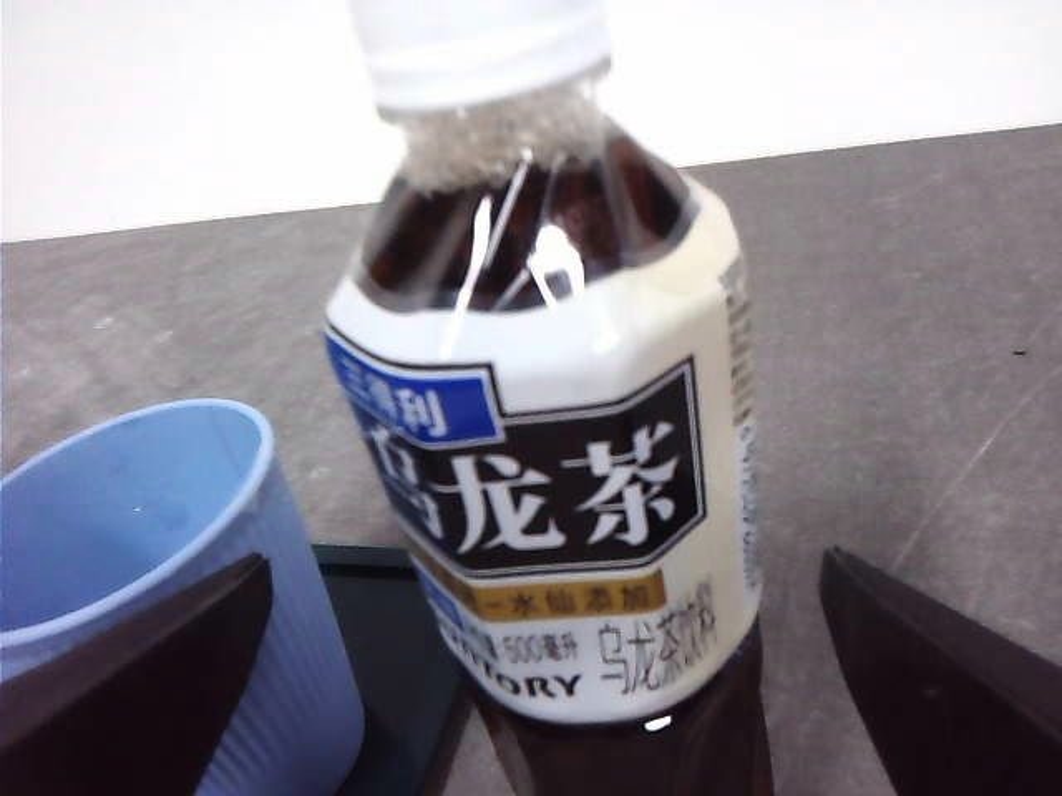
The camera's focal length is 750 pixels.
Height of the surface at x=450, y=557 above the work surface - 13.5 cm
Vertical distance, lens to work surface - 21.3 cm
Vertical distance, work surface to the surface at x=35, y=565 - 8.9 cm
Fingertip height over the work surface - 11.9 cm
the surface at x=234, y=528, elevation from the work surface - 10.8 cm
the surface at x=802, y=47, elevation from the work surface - 7.7 cm
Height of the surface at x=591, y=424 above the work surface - 15.7 cm
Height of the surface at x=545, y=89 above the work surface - 19.1 cm
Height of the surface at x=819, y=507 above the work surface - 0.0 cm
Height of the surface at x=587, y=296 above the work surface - 17.1 cm
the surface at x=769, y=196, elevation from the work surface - 0.0 cm
